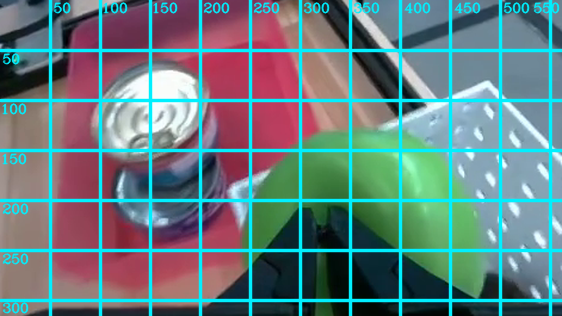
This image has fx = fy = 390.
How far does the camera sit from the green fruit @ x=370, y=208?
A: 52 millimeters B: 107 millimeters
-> B: 107 millimeters
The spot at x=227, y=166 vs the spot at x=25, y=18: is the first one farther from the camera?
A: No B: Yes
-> A: No
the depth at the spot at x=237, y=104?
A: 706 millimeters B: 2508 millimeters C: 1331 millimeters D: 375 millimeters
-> D: 375 millimeters
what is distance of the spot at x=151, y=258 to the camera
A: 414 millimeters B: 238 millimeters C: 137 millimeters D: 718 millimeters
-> B: 238 millimeters
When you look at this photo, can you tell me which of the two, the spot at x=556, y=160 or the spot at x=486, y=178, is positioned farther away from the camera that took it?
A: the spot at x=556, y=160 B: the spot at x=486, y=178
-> B: the spot at x=486, y=178
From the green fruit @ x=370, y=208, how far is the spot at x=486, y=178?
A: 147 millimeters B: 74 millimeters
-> A: 147 millimeters
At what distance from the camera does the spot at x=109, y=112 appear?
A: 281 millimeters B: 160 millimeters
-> A: 281 millimeters
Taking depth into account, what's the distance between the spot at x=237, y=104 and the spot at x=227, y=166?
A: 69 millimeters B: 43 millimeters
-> A: 69 millimeters
